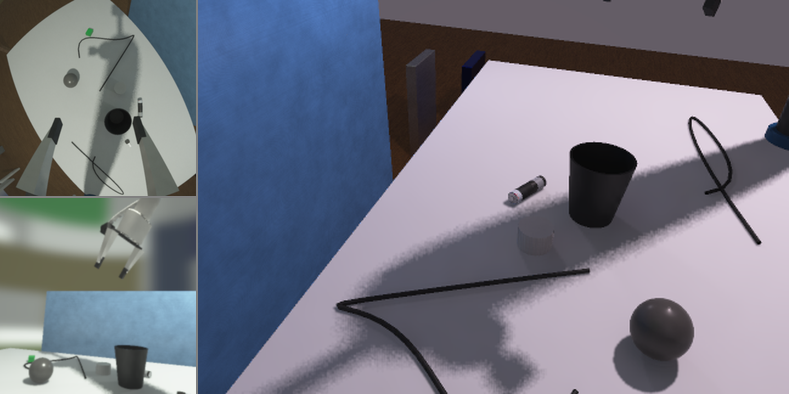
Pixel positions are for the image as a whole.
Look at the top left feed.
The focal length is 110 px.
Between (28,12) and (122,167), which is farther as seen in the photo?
(28,12)

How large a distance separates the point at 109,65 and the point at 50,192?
2505 millimetres

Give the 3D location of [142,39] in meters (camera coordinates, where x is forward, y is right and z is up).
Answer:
(0.393, 0.184, 0.247)

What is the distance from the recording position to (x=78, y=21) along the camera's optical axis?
1.386ft

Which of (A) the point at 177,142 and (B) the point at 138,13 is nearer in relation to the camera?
(A) the point at 177,142

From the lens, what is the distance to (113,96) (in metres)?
0.412

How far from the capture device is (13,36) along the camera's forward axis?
154.0 cm

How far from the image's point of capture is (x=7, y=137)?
1.583 m

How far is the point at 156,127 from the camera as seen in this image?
394 mm

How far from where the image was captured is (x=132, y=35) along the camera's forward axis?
0.392 metres

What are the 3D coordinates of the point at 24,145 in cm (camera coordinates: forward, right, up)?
(152.8, -129.8, -83.4)

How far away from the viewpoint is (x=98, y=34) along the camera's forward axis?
1.356ft

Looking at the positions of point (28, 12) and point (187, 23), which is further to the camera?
point (28, 12)

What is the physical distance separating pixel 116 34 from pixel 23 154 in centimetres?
224.2

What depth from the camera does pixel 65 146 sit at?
0.438m

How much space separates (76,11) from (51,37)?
17.8 cm

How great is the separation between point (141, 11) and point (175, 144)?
0.892 m
